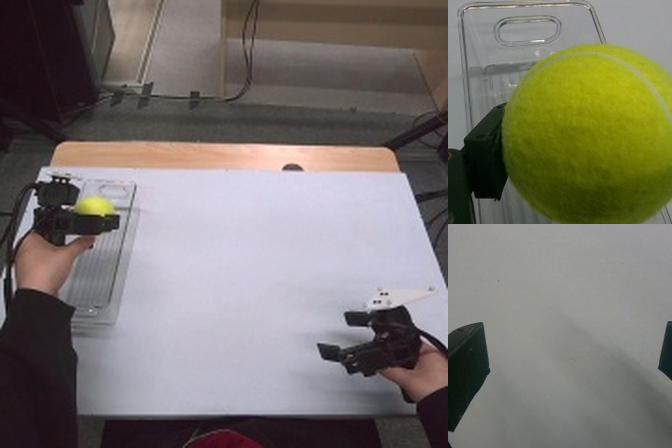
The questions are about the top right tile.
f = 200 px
For this image, determine the depth of the point at (x=454, y=205).
[a] 11.1 cm
[b] 5.1 cm
[c] 1.1 cm
[d] 2.3 cm
[b]
At what distance from the camera does the yellow-green tennis ball near (x=596, y=135) appear?
[a] 5.9 cm
[b] 3.0 cm
[a]
Tell me the distance from the viewpoint to the point at (x=572, y=140).
[a] 6.0 cm
[b] 8.7 cm
[a]
Less than 2.8 cm between the lens and the point at (x=546, y=168)?
[a] Yes
[b] No
[b]
Camera-to-point at (x=509, y=93) range?
[a] 13.3 cm
[b] 32.9 cm
[c] 20.9 cm
[d] 8.4 cm
[c]
quick q: the point at (x=579, y=155) farther from cam than the point at (x=500, y=43)?
[a] Yes
[b] No
[b]
What's the distance to the point at (x=597, y=136) from the camera position?
[a] 5.9 cm
[b] 3.4 cm
[a]
